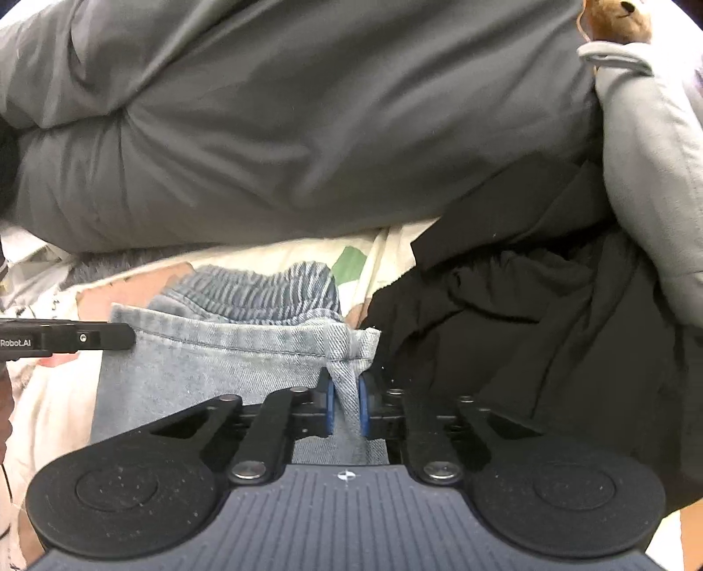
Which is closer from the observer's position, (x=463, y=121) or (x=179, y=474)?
(x=179, y=474)

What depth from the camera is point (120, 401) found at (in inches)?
6.32

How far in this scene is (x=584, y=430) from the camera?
4.78 inches

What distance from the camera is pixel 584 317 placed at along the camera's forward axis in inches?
5.84

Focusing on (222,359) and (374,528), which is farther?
(222,359)

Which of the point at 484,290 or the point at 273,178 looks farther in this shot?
the point at 273,178

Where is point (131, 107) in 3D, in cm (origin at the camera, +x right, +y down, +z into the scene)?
(-21.0, -18.3, 21.6)

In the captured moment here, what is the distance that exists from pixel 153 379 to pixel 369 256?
0.633 feet

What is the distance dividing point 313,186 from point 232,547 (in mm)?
267

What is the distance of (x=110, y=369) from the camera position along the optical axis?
17.1cm

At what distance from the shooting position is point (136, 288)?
30.7 cm

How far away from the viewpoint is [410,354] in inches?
8.09

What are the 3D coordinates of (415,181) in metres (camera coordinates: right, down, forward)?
(0.048, -0.089, 0.230)

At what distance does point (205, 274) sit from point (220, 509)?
0.21 m

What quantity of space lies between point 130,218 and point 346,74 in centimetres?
27.1

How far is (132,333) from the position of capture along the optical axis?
0.17 metres

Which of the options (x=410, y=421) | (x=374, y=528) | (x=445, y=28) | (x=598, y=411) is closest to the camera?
(x=374, y=528)

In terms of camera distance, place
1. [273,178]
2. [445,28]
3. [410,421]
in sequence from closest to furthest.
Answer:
1. [410,421]
2. [445,28]
3. [273,178]

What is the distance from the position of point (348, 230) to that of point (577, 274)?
197 mm

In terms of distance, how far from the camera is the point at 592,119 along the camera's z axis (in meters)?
0.16

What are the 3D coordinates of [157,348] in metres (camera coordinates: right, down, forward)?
(-0.117, 0.030, 0.170)

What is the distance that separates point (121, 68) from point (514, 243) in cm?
36.1

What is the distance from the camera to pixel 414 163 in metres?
0.22
